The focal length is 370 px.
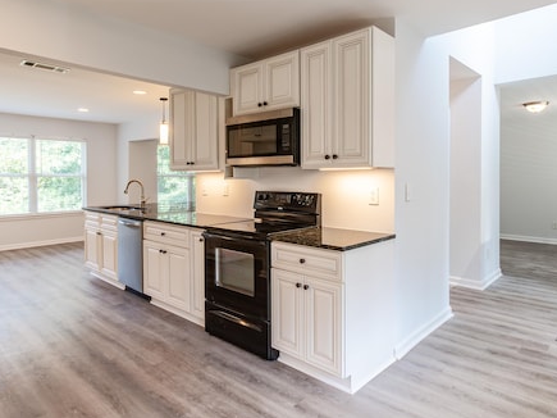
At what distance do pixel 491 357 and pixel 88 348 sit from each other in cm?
305

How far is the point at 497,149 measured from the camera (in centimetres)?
470

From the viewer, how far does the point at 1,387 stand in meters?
2.44

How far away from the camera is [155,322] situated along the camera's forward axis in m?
3.48

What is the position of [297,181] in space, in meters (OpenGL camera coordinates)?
(0.17, 0.25, -3.28)

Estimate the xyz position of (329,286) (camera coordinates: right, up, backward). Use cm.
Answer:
(32, -47, -230)

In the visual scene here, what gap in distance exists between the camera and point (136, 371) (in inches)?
103

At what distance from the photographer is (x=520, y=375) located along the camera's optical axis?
2.50 metres

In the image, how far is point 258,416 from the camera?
6.95 ft

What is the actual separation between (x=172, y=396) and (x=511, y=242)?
23.9 feet

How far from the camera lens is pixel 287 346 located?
258 cm

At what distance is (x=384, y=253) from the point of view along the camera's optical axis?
2595 millimetres

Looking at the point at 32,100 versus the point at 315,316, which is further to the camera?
the point at 32,100

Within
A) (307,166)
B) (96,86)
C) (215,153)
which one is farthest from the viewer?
(96,86)

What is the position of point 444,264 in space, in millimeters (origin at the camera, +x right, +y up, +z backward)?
(1534, -508, -3404)

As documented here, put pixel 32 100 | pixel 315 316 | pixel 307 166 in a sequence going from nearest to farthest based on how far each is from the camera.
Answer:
pixel 315 316, pixel 307 166, pixel 32 100

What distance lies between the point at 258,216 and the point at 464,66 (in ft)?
8.54

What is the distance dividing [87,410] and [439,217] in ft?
9.68

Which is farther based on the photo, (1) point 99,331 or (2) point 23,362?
(1) point 99,331

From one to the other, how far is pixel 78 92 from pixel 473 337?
5410 mm

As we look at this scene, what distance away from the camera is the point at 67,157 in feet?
25.1

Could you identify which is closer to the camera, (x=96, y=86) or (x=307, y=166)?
(x=307, y=166)

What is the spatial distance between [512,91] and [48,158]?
811cm
